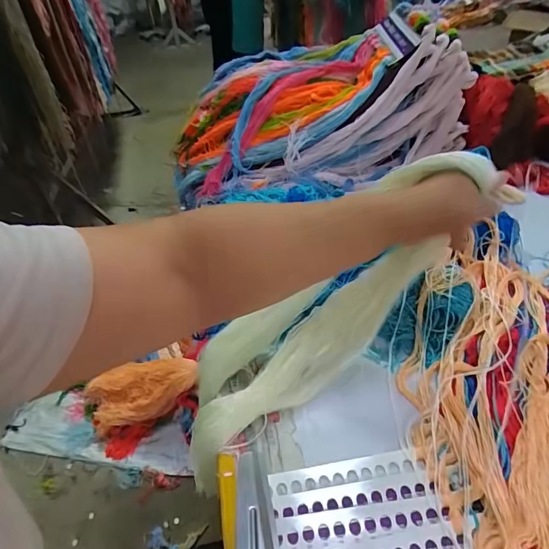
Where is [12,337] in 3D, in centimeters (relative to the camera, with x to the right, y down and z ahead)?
(-14.2, 3.4, 21.9)

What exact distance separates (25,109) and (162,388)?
3.453 ft

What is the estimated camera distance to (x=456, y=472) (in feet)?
1.207

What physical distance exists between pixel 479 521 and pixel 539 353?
0.639 ft

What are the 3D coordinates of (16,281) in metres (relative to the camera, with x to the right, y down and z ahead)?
(-0.137, 0.004, 0.215)

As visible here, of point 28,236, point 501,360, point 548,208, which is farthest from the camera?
point 548,208

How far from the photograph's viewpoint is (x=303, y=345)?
0.454m

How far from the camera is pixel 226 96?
32.58 inches

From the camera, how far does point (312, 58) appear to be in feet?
2.957

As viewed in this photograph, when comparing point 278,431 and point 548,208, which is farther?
point 548,208

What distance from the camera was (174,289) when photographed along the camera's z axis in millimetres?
305

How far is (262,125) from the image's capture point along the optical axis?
0.782m

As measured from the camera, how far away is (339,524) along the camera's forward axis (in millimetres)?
351

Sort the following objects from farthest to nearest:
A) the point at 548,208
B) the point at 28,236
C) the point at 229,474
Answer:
1. the point at 548,208
2. the point at 229,474
3. the point at 28,236

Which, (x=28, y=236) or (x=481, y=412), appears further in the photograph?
(x=481, y=412)

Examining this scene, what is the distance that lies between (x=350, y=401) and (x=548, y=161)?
675 millimetres

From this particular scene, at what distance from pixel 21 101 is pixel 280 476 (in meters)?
1.478

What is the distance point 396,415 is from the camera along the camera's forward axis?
16.72 inches

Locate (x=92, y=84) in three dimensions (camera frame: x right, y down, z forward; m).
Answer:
(-0.779, -0.814, 1.727)

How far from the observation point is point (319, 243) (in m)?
0.353

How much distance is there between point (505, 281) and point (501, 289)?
0.78 inches

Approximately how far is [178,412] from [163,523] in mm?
250

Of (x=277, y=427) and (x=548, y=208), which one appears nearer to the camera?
(x=277, y=427)
